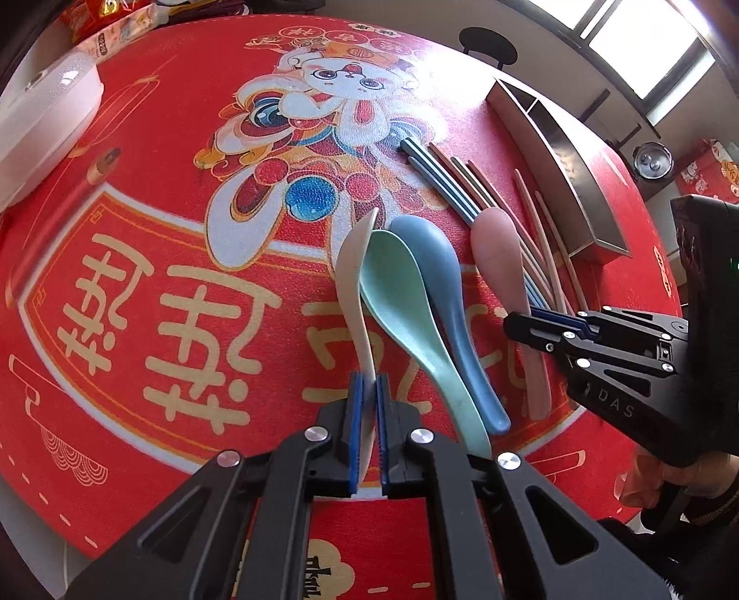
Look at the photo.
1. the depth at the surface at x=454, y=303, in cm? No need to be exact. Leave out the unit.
16
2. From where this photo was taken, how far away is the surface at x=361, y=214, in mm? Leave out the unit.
178
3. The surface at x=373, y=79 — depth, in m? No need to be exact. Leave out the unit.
0.25
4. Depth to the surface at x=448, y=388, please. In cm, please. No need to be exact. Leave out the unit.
13
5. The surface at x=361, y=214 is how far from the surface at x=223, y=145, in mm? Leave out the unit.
125
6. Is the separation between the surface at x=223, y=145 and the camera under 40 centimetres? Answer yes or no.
Yes.
